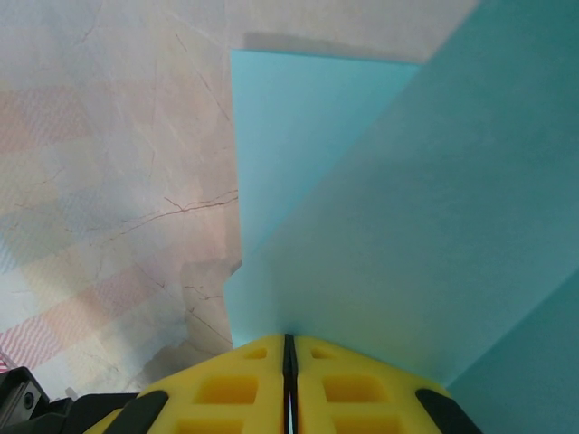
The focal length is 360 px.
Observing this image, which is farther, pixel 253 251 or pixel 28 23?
pixel 28 23

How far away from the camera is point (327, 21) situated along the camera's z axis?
56 millimetres

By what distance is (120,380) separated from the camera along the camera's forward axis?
20.4 cm

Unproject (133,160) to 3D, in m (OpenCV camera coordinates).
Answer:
(-0.045, -0.017, 0.106)

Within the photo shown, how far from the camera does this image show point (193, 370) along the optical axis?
7.0cm

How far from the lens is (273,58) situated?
6.4cm

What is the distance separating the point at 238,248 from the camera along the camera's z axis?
0.301 ft

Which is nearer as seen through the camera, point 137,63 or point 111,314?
point 137,63

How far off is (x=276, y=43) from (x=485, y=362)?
67mm

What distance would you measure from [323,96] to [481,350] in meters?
0.052

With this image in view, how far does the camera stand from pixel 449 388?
6.8 centimetres

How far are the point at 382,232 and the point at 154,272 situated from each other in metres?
0.091

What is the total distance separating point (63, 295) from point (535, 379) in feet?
0.752

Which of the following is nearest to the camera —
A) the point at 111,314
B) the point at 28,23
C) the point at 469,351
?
the point at 469,351

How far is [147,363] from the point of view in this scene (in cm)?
16.7

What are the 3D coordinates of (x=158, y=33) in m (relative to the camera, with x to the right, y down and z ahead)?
(-0.028, -0.042, 0.079)

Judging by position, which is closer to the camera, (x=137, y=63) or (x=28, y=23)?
(x=137, y=63)

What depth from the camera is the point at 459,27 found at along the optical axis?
0.151ft

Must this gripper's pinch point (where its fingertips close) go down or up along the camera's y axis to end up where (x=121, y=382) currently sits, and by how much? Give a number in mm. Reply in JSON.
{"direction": "down", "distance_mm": 60}

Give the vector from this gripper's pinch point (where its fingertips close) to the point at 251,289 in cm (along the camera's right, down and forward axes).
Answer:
(-1.0, -1.6, 0.1)

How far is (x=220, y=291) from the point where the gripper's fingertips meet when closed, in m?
0.027

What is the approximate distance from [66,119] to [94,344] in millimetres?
143

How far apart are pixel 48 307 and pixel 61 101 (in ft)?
0.603

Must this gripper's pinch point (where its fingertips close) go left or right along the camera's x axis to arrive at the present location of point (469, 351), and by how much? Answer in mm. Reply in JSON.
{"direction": "right", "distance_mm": 31}

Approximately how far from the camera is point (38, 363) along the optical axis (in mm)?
367

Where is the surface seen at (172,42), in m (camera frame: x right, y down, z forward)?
(-0.025, -0.039, 0.078)

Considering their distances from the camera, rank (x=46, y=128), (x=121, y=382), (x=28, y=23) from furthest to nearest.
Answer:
(x=121, y=382) → (x=46, y=128) → (x=28, y=23)
